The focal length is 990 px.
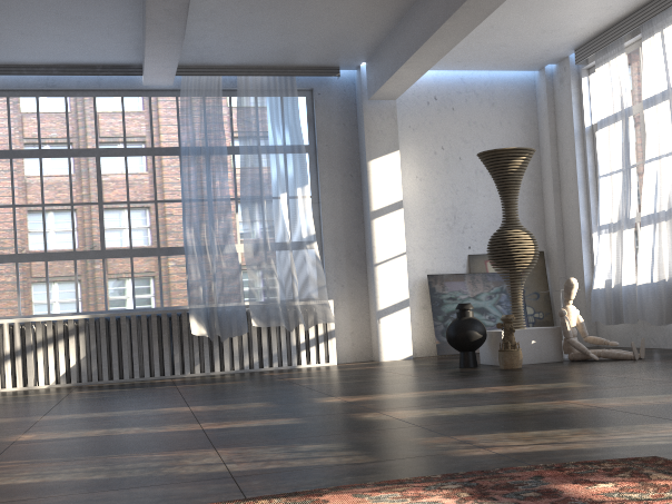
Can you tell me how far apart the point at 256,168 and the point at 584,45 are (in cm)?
458

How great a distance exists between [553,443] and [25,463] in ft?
8.63

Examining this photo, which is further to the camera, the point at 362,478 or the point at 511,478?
the point at 362,478

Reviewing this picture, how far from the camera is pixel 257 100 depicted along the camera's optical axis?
13.2 metres

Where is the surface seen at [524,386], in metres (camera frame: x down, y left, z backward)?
(1.03, -1.44, -7.42)

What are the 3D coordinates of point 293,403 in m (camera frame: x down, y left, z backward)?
(1.14, 0.32, -7.46)

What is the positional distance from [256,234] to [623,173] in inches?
186

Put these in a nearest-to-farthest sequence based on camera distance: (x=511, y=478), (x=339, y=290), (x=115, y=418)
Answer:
(x=511, y=478) → (x=115, y=418) → (x=339, y=290)

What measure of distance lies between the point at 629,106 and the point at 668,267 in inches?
86.6

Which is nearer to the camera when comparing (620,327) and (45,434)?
(45,434)

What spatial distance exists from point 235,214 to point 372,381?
456cm

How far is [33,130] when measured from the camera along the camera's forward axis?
12803 mm

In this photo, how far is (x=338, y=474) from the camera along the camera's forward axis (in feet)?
12.8

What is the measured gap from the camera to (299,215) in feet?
42.8

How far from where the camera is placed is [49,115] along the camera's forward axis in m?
12.9

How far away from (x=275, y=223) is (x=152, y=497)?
9432mm

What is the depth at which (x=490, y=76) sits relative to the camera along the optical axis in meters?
14.1

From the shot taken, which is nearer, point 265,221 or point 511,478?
point 511,478

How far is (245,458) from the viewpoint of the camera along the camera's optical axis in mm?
4582

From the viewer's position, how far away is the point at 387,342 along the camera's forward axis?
515 inches

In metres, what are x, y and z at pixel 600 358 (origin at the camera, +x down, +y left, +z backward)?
(1.13, -2.80, -10.24)

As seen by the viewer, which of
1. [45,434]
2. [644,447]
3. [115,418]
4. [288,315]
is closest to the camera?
[644,447]

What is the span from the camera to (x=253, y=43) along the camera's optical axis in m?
12.1
